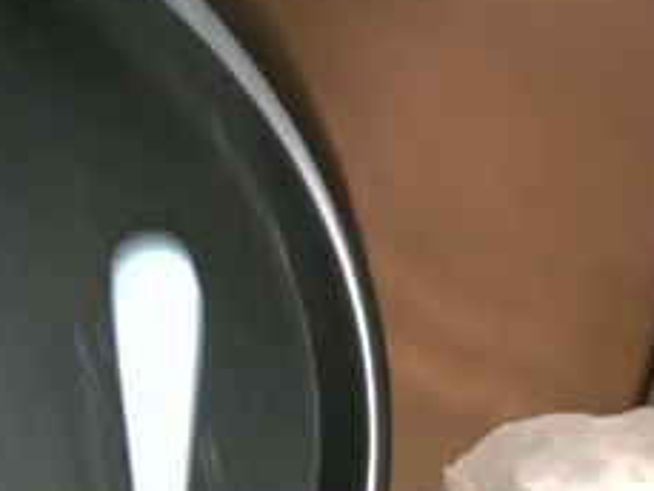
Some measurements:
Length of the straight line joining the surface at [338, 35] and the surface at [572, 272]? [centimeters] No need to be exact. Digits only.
14
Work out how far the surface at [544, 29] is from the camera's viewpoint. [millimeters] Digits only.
331
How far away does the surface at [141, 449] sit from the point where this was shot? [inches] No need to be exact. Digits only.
11
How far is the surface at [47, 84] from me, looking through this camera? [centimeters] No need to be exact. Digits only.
25
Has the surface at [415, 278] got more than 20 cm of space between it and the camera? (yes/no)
Yes.
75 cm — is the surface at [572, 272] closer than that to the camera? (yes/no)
Yes.
